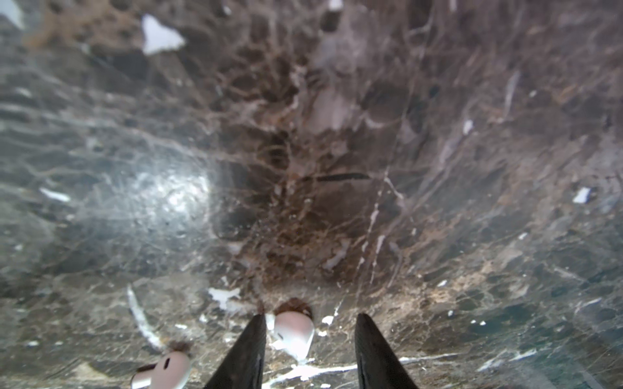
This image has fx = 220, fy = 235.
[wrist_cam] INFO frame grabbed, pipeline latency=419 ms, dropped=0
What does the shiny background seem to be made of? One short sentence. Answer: It looks like polished marble or a marble-look stone.
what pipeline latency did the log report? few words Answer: 419 ms
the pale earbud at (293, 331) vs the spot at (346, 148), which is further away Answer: the pale earbud at (293, 331)
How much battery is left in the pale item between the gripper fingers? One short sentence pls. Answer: I can't tell its battery level from a photo.
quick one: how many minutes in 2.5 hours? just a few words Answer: 150 minutes
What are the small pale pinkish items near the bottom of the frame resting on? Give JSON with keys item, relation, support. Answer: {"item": "pale pinkish earbud-like pieces", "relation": "on", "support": "dark brown veined surface"}
